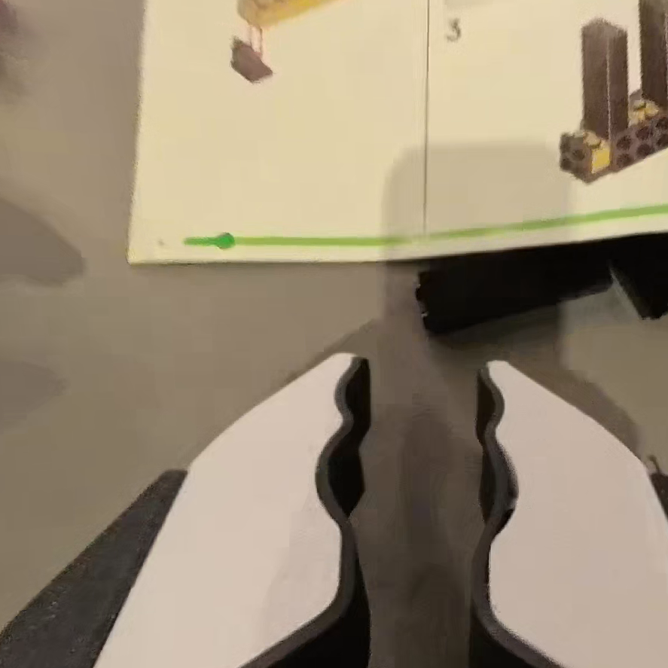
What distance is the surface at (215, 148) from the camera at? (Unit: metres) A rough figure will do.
around 0.19 m

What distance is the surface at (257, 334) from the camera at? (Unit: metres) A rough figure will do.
around 0.18 m

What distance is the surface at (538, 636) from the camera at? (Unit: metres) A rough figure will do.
around 0.06 m

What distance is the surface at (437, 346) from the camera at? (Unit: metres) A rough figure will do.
around 0.16 m

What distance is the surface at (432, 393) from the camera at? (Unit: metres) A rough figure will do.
around 0.16 m

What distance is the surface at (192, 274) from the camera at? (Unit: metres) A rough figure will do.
around 0.18 m

